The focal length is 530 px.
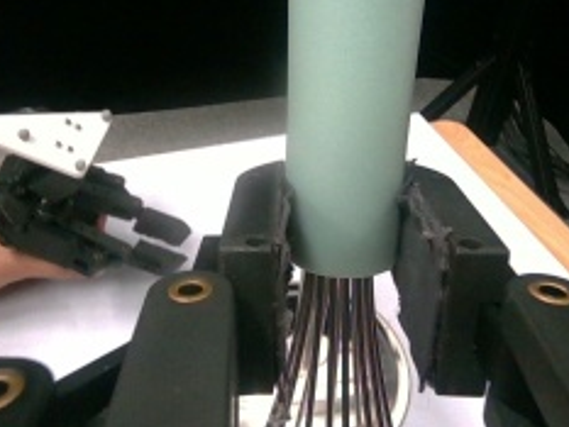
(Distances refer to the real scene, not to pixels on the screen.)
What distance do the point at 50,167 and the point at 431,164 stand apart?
37.8 centimetres

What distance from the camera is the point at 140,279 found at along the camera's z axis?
1.400 feet

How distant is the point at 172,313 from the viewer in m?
0.068

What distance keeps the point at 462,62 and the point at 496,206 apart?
3.836 feet

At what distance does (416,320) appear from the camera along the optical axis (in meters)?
0.090

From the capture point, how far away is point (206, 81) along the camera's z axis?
4.379 feet

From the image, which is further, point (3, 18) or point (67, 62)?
point (67, 62)

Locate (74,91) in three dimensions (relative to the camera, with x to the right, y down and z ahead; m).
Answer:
(-0.493, -0.288, 1.232)

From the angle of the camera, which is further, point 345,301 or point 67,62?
point 67,62

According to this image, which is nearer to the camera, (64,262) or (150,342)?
(150,342)

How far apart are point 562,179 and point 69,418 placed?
1678 mm

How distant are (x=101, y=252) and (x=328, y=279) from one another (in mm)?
291

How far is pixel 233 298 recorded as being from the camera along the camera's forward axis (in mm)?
72

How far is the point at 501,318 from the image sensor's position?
7.3 centimetres

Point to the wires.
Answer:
[333,381]

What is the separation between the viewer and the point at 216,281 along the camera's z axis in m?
0.074

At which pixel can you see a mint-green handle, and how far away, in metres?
(357,76), 0.087 metres

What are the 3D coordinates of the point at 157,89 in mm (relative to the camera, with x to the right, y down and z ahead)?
(-314, -309, 1300)

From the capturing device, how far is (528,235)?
1.585 ft
